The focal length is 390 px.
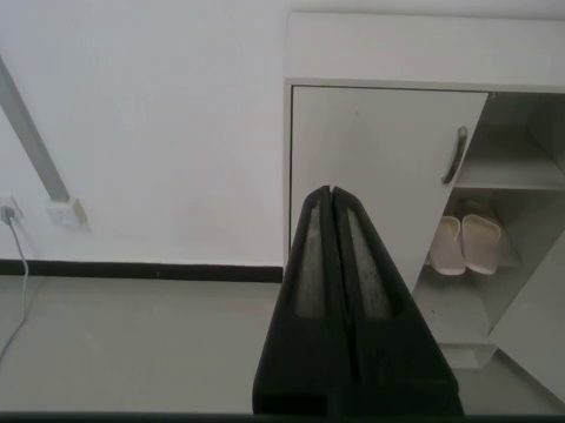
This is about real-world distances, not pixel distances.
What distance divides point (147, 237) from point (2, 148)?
1.110 ft

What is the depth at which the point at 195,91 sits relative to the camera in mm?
699

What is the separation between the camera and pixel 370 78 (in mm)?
414

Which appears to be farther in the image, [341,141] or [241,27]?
[241,27]

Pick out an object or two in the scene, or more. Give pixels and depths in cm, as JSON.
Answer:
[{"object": "cabinet", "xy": [431, 47], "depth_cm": 48.2}, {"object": "beige slippers", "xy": [466, 244], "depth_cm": 72.1}]

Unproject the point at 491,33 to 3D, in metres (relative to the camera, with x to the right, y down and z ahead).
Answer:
(0.292, -0.250, 0.531)

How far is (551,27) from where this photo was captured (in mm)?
566

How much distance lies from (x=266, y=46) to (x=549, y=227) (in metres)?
0.56

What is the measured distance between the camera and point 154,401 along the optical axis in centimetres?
83.7

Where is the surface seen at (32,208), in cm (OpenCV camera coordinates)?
(-57.1, -0.7, 91.3)

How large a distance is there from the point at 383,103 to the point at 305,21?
8.27 inches

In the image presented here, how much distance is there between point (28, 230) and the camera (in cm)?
96.2

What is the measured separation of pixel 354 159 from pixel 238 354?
2.030 feet

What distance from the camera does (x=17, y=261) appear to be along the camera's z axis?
1.04 meters

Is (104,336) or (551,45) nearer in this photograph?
(551,45)

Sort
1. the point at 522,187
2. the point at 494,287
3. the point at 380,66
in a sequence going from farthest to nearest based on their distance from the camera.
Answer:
the point at 494,287
the point at 522,187
the point at 380,66

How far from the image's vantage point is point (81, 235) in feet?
3.16

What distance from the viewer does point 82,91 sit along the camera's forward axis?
2.332 ft
